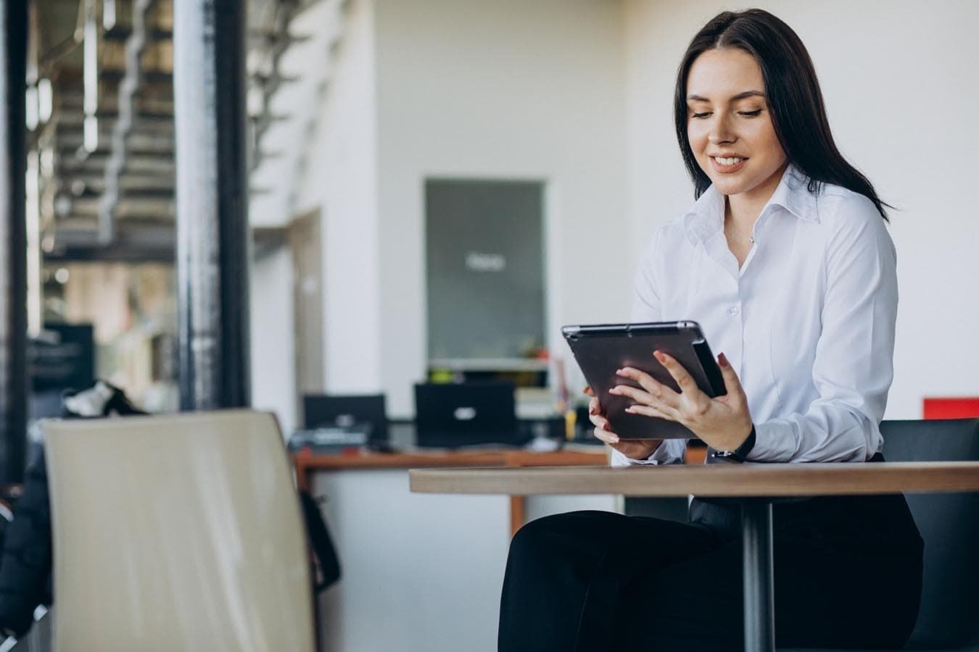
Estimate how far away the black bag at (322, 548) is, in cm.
374.2
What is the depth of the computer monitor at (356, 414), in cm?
546.1
